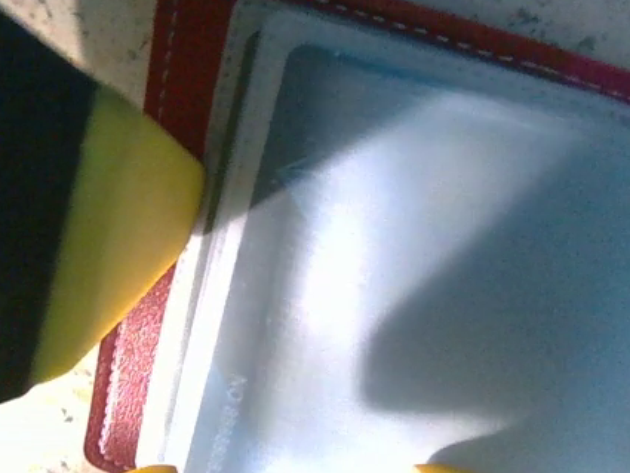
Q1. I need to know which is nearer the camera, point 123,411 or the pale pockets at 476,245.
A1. pale pockets at 476,245

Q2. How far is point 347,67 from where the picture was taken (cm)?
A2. 8.4

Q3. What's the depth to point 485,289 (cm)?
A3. 8.6

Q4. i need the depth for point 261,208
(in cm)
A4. 9.0

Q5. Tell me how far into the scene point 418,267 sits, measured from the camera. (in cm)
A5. 8.7

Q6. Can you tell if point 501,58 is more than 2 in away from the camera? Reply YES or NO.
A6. YES

